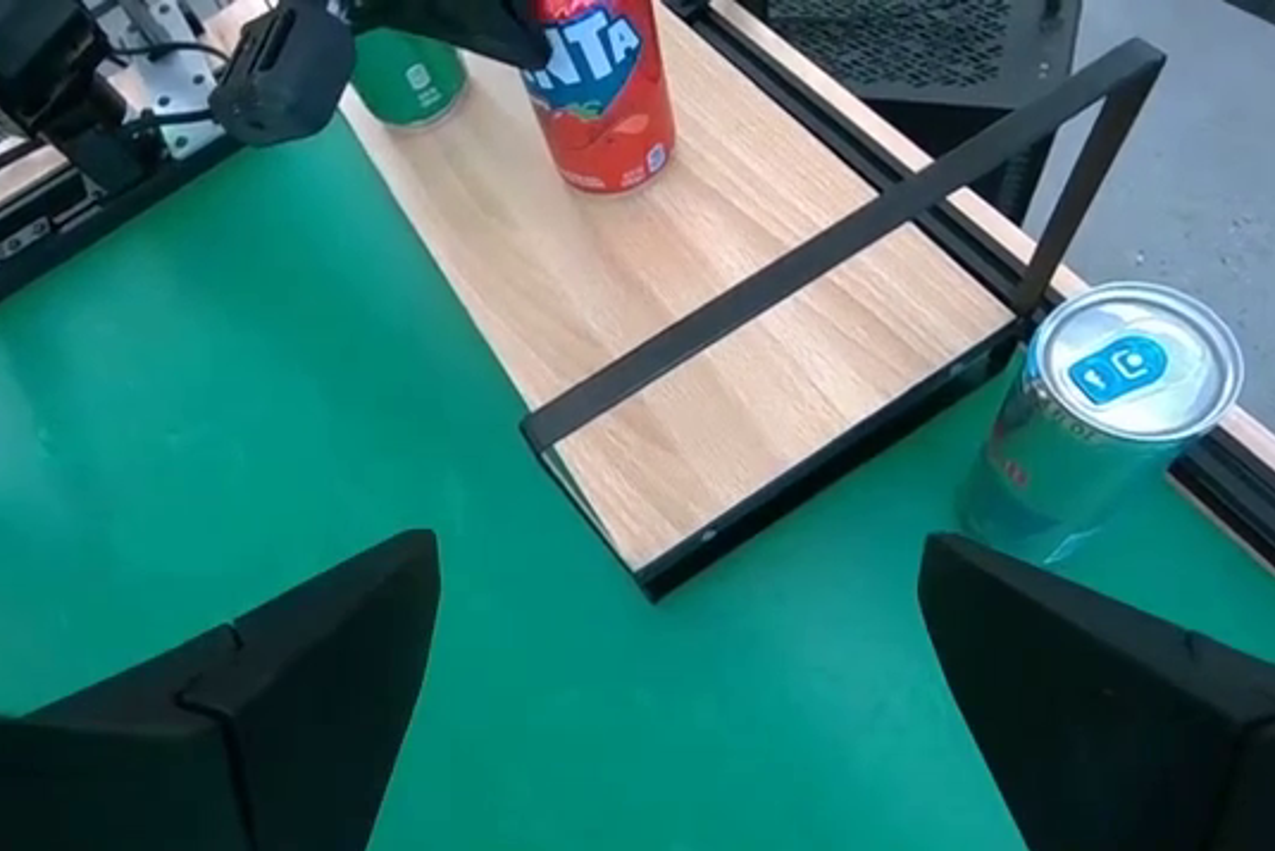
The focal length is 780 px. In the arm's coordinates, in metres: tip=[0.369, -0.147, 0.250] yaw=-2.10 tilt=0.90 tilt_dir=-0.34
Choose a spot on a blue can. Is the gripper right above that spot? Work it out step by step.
Blue can: pixel (1104, 394)
Spot straight below the gripper: (777, 764)
Offset right in the picture ≈ 0.108 m
Offset up in the picture ≈ 0.081 m
Picture right, in the arm's axes = (cos(yaw), sin(yaw)) = (cos(-2.10), sin(-2.10)) = (-0.505, -0.863)
Picture up, in the arm's axes = (-sin(yaw), cos(yaw)) = (0.863, -0.505)
Move = offset right × picture right + offset up × picture up = 0.108 × (-0.505, -0.863) + 0.081 × (0.863, -0.505) = (0.015, -0.134) m
New position = tip + move = (0.369, -0.147) + (0.015, -0.134) = (0.384, -0.281) m
Length of the move = √(0.015² + (-0.134)²) = 0.135 m
Lined up (within 0.02 m)? 0.135 ≥ 0.02, so no
